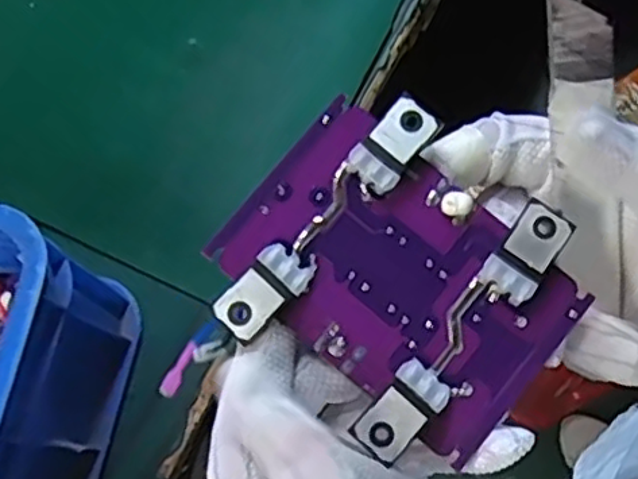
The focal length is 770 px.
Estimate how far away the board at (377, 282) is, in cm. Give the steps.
Edges: (272, 170), (526, 387)
Physical size ~ 9.7 cm
Size in the image = sqrt((526 - 272)**2 + (387 - 170)**2) = 334 px
Depth = focal length * physical size / size in the image = 770 * 9.7 / 334 = 22.4 cm
